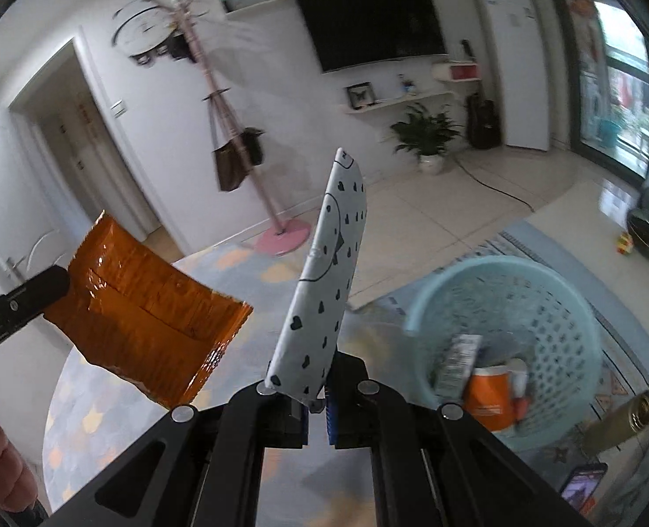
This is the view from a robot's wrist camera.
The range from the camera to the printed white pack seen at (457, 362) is 0.381m.
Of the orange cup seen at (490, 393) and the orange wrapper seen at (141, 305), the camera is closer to the orange wrapper.
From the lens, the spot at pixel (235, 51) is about 1.178m away.
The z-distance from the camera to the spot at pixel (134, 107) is 1.123m.
